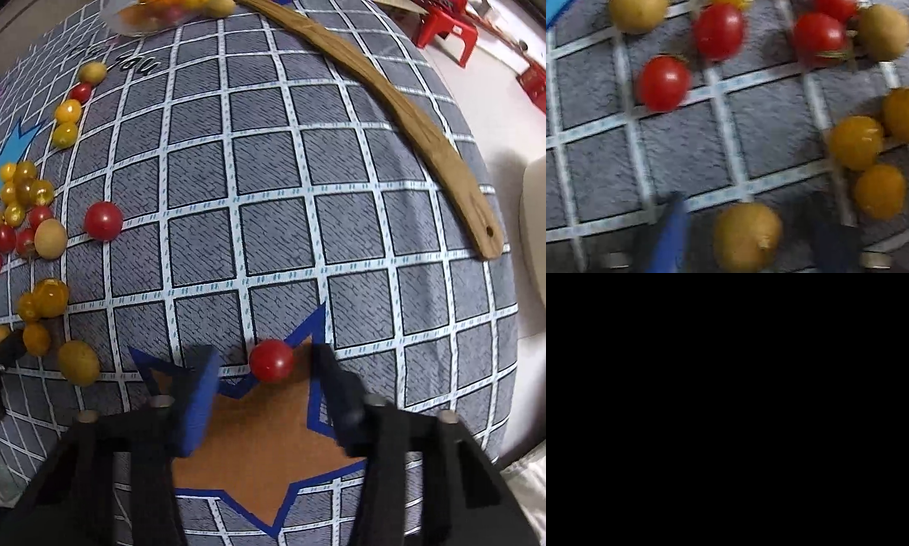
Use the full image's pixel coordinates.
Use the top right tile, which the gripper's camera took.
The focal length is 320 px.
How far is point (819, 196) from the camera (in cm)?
12.0
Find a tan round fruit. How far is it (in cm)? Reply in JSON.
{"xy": [747, 239], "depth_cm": 10.0}
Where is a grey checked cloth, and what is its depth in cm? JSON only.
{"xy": [584, 156], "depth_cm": 12.9}
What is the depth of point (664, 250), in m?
0.09
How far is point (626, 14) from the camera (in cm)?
11.9
